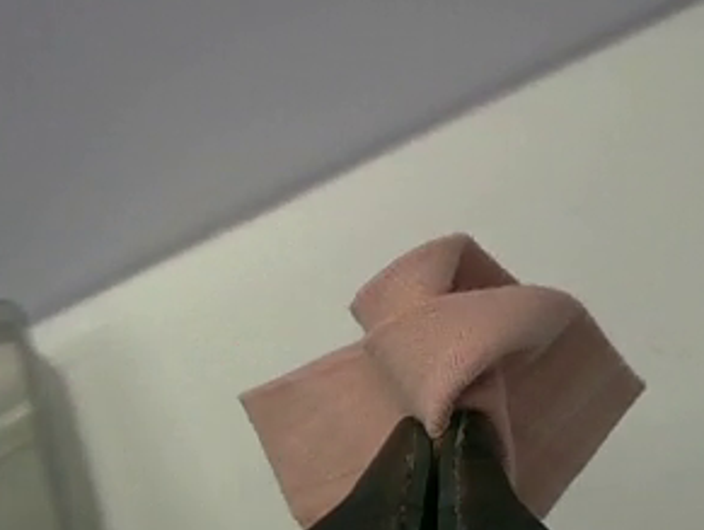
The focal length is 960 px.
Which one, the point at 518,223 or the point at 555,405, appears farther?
the point at 518,223

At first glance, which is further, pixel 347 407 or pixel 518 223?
pixel 518 223

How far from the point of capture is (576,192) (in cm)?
68.8

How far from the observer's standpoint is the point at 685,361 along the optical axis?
1.889 ft

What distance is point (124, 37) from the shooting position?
0.687 metres

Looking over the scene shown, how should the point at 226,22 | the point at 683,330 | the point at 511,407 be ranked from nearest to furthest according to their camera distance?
the point at 511,407 → the point at 683,330 → the point at 226,22

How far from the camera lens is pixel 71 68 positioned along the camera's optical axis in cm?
69.8

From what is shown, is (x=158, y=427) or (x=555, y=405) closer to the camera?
(x=555, y=405)

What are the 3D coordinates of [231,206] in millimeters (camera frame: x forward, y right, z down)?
(821, -98, -48)

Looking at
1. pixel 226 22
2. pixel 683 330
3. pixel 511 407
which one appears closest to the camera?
pixel 511 407

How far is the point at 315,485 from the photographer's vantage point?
0.166 m

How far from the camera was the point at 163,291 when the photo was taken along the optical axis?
0.826 meters

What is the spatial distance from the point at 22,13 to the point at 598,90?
410 millimetres

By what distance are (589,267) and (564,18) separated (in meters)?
0.214

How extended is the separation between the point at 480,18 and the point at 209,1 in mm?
199

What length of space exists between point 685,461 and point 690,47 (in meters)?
0.339

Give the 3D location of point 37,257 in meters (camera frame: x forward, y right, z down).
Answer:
(0.825, -0.256, -0.005)

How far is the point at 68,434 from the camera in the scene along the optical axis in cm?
78.4

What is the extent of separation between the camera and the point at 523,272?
26.36 inches

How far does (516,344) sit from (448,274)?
1.7cm

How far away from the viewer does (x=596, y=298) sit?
0.631 m

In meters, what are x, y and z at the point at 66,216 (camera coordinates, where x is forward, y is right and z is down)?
(0.798, -0.225, -0.038)

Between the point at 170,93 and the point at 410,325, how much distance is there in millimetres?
610
